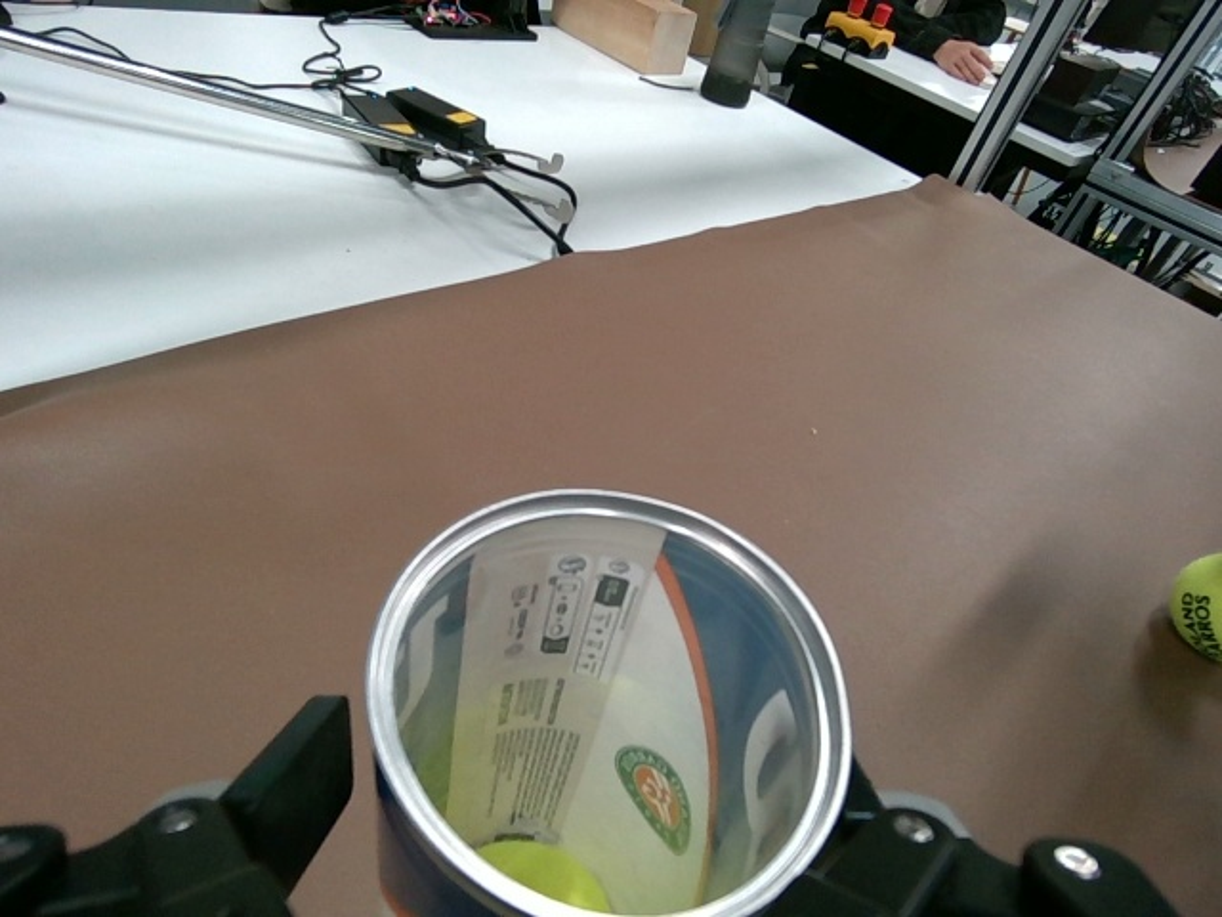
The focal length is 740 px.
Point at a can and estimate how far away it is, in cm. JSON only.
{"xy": [608, 705], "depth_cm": 18.4}
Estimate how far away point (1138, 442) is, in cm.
63.1
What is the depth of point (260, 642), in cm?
32.2
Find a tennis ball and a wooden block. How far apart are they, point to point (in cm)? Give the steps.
Tennis ball: pixel (1194, 612), depth: about 44.4 cm
Wooden block: pixel (642, 33), depth: about 113.0 cm
Difference across the image: about 81.5 cm
Depth difference = 113.0 - 44.4 = 68.6 cm
Straight-line distance = sqrt(difference across the image^2 + depth difference^2) = sqrt(81.5^2 + 68.6^2) = 106.5 cm
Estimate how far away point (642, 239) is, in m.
0.709
